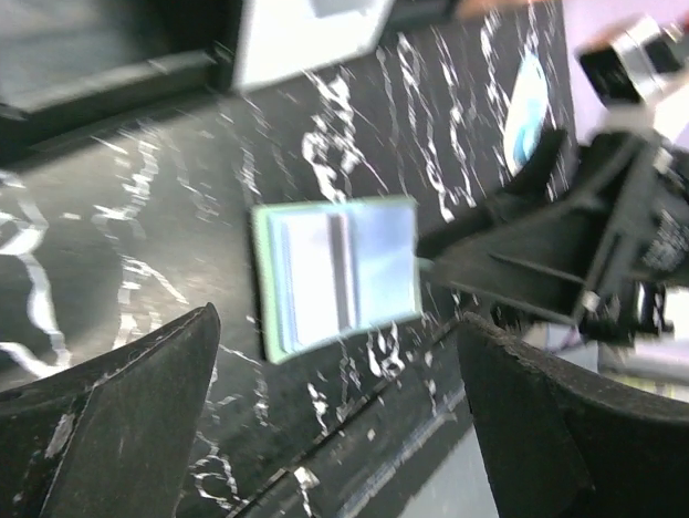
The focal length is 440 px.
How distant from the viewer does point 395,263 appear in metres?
0.364

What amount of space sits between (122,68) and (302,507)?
1.024 feet

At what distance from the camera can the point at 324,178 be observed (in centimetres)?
32.1

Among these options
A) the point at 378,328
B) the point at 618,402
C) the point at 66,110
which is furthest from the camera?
the point at 378,328

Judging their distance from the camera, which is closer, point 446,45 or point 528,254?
point 528,254

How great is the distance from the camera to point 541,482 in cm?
8.3

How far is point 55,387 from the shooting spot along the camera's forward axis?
74 mm

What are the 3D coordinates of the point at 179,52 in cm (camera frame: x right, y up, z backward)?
(-8.5, 10.6, -22.1)

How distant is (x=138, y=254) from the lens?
232mm

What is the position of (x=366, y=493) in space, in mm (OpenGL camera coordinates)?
(19, -199, -365)

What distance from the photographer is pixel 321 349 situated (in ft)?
1.067

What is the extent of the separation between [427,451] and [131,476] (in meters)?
0.388

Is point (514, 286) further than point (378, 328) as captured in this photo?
No

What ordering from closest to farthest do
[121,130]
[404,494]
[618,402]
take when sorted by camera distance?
[618,402]
[121,130]
[404,494]

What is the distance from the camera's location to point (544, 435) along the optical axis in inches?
3.21

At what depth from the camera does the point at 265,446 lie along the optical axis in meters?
0.293

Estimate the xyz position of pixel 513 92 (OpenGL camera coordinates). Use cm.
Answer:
(20.5, 20.2, -52.4)

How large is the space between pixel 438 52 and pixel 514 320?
32.3 centimetres

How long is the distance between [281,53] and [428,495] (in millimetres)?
415

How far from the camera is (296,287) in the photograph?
29.3cm

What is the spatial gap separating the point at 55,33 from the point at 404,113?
263 mm

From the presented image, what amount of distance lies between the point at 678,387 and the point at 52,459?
91.8cm

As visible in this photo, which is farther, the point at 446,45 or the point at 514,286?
the point at 446,45
